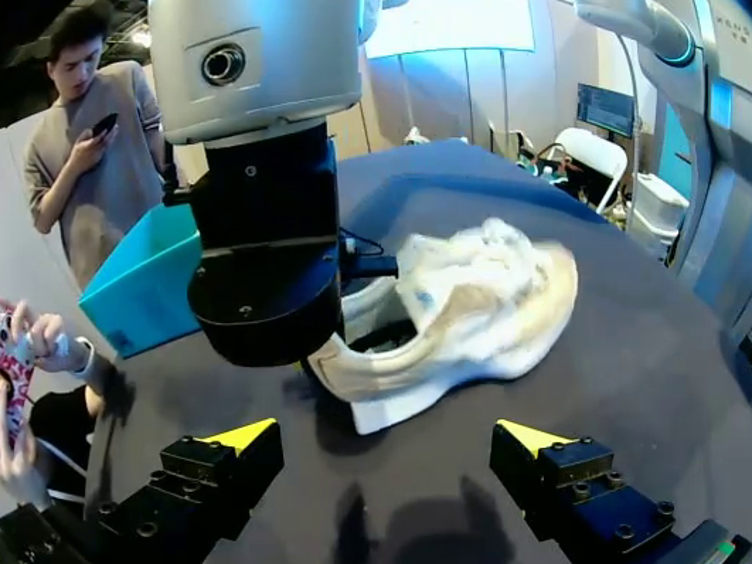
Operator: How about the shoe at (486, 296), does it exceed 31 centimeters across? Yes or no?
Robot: no
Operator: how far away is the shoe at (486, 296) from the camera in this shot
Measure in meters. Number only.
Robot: 0.226
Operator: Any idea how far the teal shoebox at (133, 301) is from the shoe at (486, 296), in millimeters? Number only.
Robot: 458
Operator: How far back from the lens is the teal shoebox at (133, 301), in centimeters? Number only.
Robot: 32.0
